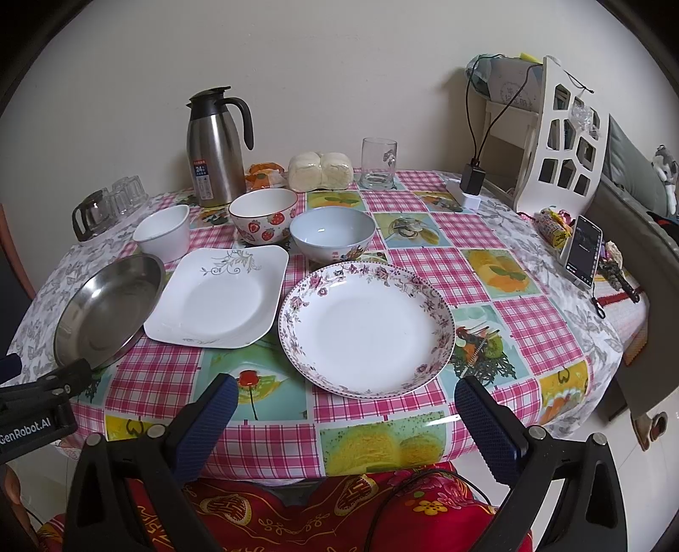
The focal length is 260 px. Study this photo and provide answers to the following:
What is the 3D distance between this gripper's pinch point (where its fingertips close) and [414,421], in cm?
12.3

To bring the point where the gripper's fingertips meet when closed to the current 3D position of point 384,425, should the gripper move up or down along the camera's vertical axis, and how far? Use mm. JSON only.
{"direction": "down", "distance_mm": 73}

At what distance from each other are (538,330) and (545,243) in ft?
1.043

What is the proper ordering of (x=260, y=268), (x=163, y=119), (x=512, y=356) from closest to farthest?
(x=512, y=356), (x=260, y=268), (x=163, y=119)

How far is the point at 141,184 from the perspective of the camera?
0.547 meters

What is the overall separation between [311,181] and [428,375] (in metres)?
0.474

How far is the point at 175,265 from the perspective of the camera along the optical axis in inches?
14.40

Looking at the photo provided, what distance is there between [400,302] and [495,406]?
23.4cm

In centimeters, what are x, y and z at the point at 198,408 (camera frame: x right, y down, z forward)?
(-5.1, 3.8, 7.6)

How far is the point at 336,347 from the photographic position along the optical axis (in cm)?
26.3

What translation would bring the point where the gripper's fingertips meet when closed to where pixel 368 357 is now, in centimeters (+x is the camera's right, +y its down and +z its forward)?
(2.3, 2.1, 12.6)

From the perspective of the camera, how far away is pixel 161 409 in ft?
0.646

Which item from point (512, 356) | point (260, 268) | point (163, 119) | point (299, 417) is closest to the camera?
point (299, 417)

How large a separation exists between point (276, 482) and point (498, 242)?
521 mm

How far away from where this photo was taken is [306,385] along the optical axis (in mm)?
234

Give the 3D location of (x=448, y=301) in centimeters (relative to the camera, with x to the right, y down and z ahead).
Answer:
(13.4, 0.3, 31.8)

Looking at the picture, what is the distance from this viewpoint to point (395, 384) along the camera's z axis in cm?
23.0

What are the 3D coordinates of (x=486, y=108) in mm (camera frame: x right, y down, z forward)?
(464, -626, 586)

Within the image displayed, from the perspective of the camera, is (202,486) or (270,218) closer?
(202,486)

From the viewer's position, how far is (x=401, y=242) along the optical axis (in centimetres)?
41.2

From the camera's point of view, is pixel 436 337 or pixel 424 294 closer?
pixel 436 337

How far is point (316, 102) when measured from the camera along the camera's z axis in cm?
56.0

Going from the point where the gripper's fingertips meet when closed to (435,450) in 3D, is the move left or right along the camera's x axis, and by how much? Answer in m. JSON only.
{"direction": "right", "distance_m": 0.083}

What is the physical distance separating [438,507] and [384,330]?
19.1 centimetres

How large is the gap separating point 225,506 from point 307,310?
0.824 feet

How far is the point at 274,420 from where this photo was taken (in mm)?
205
